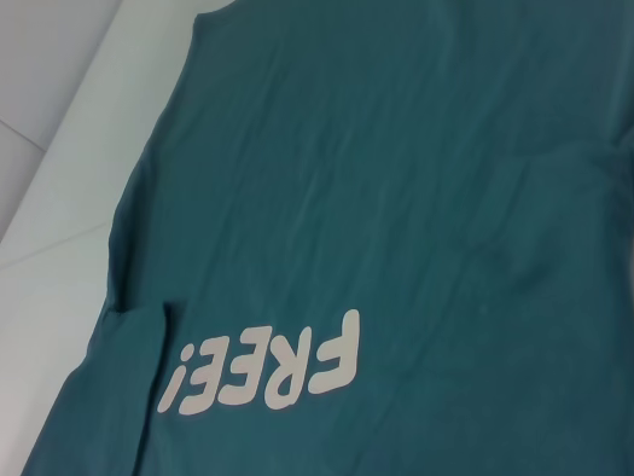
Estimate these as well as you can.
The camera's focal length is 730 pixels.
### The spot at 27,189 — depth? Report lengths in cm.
106 centimetres

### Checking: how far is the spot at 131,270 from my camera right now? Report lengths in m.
0.66 metres

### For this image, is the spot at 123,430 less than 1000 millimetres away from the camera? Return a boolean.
true

